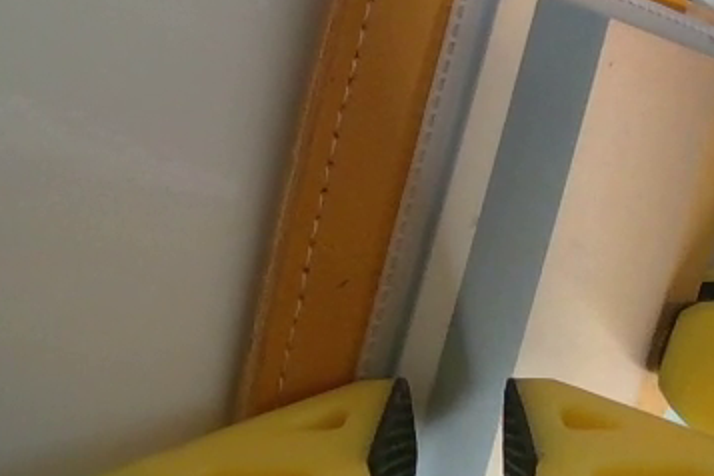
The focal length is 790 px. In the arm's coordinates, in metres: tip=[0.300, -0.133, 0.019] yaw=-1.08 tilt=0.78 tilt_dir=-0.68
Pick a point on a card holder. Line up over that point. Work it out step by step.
Card holder: pixel (337, 201)
Spot straight below the gripper: (445, 409)
Offset right in the picture ~ -0.013 m
Offset up in the picture ~ 0.029 m
Picture right, in the arm's axes = (cos(yaw), sin(yaw)) = (cos(-1.08), sin(-1.08)) = (0.471, -0.882)
Picture up, in the arm's axes = (-sin(yaw), cos(yaw)) = (0.882, 0.471)
Move = offset right * picture right + offset up * picture up = -0.013 * (0.471, -0.882) + 0.029 * (0.882, 0.471) = (0.019, 0.025) m
Goal = tip + move = (0.300, -0.133) + (0.019, 0.025) = (0.319, -0.108) m
Length of the move = sqrt(0.019**2 + 0.025**2) = 0.031 m
Lined up before the move (within 0.02 m)? 0.031 >= 0.02, so no
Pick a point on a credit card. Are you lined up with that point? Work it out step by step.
Credit card: pixel (657, 181)
Spot straight below the gripper: (445, 409)
Offset right in the picture ~ 0.037 m
Offset up in the picture ~ 0.022 m
Picture right, in the arm's axes = (cos(yaw), sin(yaw)) = (cos(-1.08), sin(-1.08)) = (0.471, -0.882)
Picture up, in the arm's axes = (-sin(yaw), cos(yaw)) = (0.882, 0.471)
Move = offset right * picture right + offset up * picture up = 0.037 * (0.471, -0.882) + 0.022 * (0.882, 0.471) = (0.037, -0.022) m
Goal = tip + move = (0.300, -0.133) + (0.037, -0.022) = (0.337, -0.155) m
Length of the move = sqrt(0.037**2 + (-0.022)**2) = 0.043 m
Lined up (within 0.02 m)? 0.043 >= 0.02, so no
